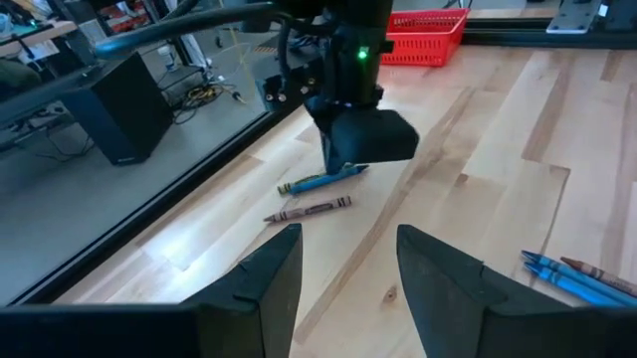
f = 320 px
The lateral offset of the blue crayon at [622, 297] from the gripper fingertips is seven inches right.
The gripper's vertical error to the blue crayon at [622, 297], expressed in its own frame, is three inches down.
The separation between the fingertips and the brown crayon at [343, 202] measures nine inches.
